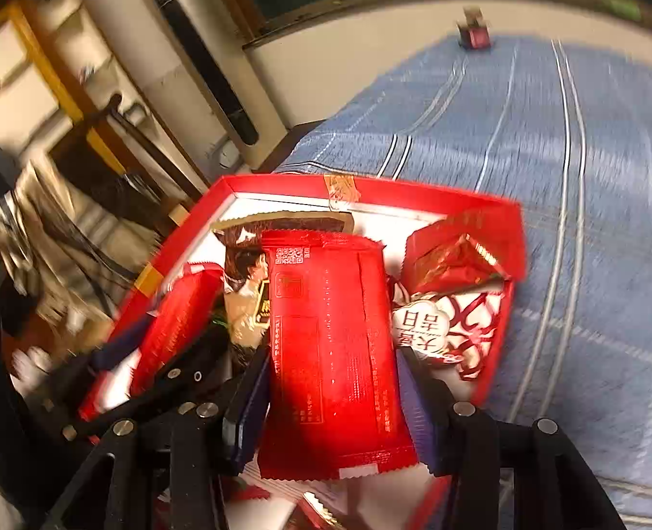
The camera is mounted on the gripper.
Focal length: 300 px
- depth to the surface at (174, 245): 25.0 centimetres
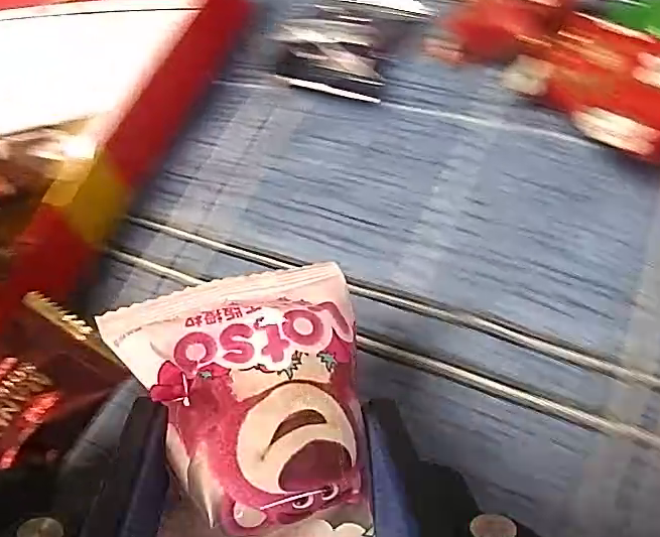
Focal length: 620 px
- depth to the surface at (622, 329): 15.8 centimetres
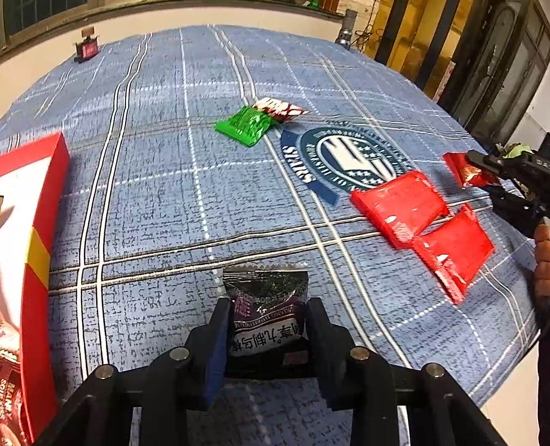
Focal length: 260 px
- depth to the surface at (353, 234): 18.1 centimetres
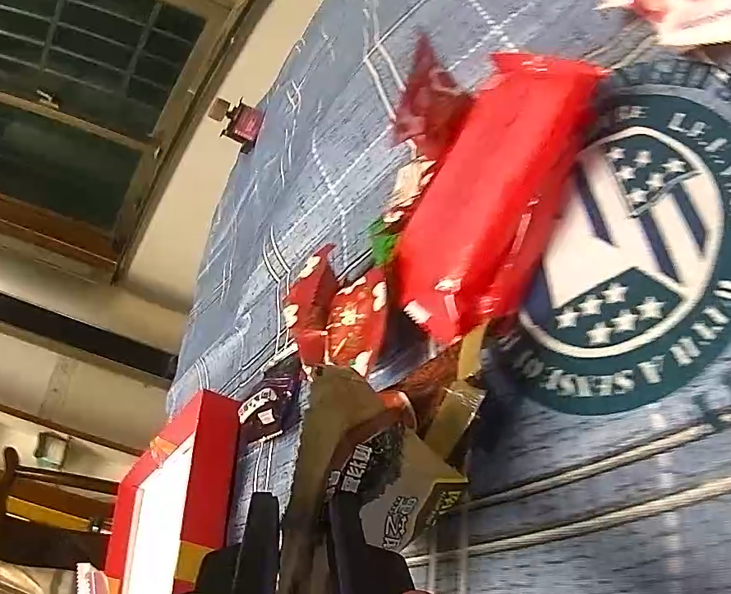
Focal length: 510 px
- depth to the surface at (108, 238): 211.9 centimetres
